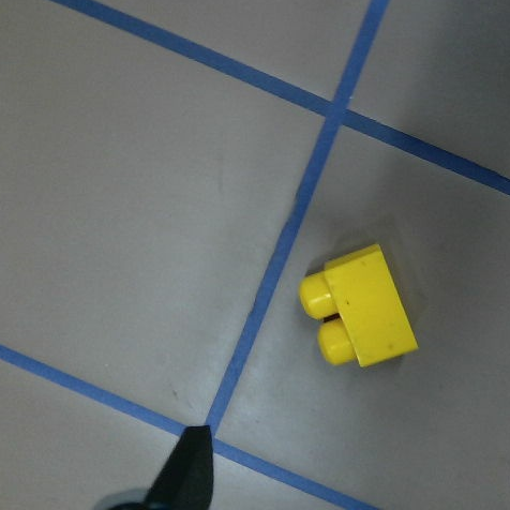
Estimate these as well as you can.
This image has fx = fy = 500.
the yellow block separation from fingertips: 13.7 cm
